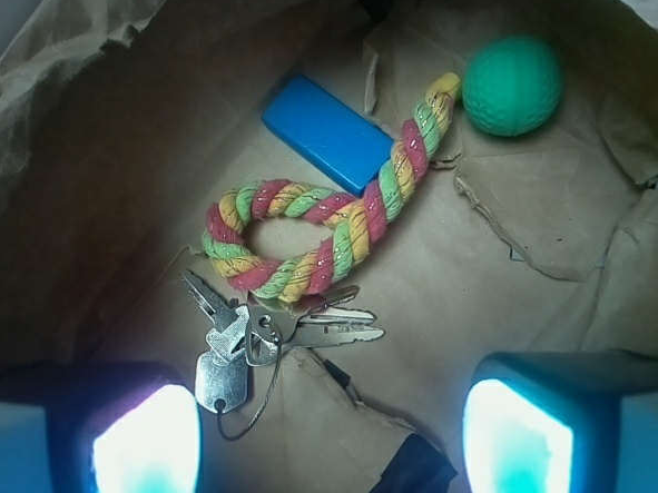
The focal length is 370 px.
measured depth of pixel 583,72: 153 millimeters
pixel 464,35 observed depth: 172 millimeters
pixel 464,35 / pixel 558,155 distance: 72 millimeters
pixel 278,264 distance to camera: 161 millimeters
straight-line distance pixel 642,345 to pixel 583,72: 115 millimeters
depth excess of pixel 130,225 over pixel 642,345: 46 millimeters
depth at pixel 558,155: 169 millimeters
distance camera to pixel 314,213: 171 millimeters
